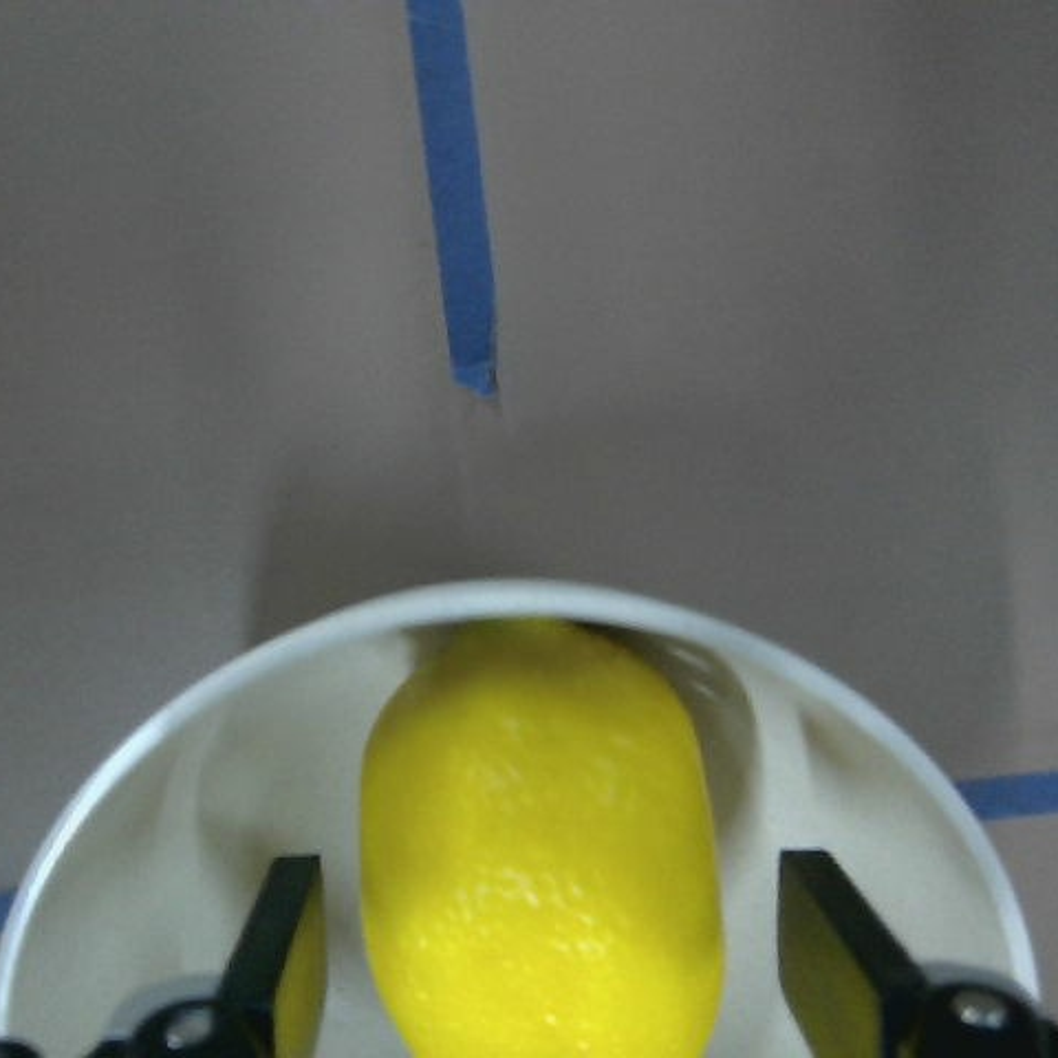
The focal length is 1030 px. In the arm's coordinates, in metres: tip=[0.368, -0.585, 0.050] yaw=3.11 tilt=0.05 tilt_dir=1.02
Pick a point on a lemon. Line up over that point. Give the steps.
Lemon: pixel (538, 838)
Where the gripper would land: (547, 898)
Offset right in the image: about -0.001 m
Offset up in the image: about 0.013 m
Image right, in the arm's axes = (cos(yaw), sin(yaw)) = (cos(3.11), sin(3.11)) = (-1.000, 0.032)
Image up, in the arm's axes = (-sin(yaw), cos(yaw)) = (-0.032, -1.000)
Move = offset right * image right + offset up * image up = -0.001 * (-1.000, 0.032) + 0.013 * (-0.032, -1.000) = (0.001, -0.013) m
Goal = tip + move = (0.368, -0.585) + (0.001, -0.013) = (0.369, -0.598) m
Distance to move = sqrt(0.001^2 + (-0.013)^2) = 0.013 m
Lined up before the move (within 0.02 m)? 0.013 < 0.02, so yes
